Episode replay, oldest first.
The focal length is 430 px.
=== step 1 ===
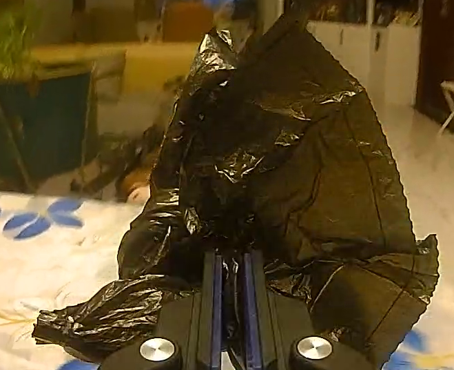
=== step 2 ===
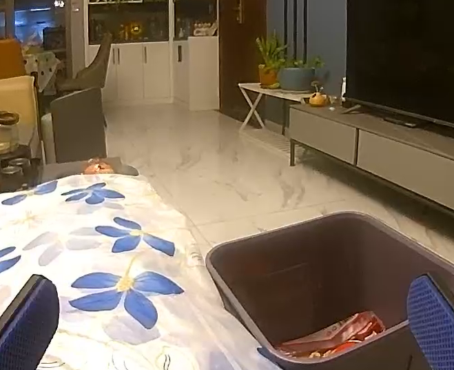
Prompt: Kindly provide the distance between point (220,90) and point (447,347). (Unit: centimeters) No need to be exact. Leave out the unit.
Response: 458

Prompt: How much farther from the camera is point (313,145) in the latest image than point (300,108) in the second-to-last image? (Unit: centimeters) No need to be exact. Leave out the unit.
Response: 218

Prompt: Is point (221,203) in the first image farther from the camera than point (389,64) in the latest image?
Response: Nope.

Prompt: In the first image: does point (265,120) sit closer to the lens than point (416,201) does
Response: Yep.

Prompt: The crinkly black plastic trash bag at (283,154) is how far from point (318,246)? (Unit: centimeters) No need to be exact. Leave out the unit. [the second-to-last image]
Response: 3

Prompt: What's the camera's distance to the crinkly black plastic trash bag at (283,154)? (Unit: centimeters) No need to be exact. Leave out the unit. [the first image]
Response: 13

